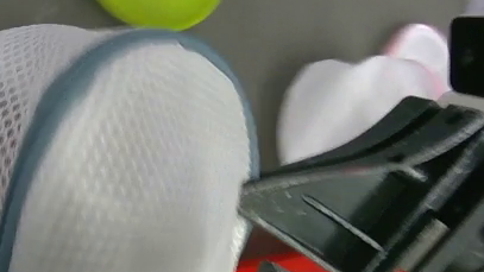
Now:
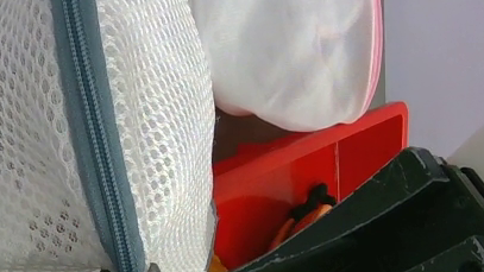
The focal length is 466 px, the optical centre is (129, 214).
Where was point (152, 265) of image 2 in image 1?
moved
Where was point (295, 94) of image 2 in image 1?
hidden
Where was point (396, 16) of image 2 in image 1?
hidden
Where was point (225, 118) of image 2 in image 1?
hidden
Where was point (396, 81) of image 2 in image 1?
hidden
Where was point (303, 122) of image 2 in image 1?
hidden
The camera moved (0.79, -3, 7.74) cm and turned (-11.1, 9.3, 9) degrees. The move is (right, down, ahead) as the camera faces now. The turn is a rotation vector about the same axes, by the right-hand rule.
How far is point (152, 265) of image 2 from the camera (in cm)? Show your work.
In image 1: it moved, so can't triangulate
Depth by eye ≈ 13.6 cm
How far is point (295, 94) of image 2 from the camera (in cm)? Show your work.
In image 1: hidden, so can't triangulate
Depth by eye ≈ 37.9 cm
